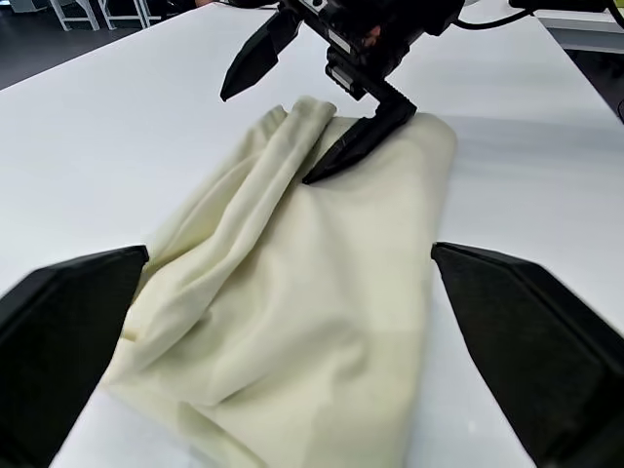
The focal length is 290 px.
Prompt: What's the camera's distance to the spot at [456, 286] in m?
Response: roughly 0.085 m

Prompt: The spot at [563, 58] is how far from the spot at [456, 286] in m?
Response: roughly 0.491 m

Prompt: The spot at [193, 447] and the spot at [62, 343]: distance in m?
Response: roughly 0.073 m

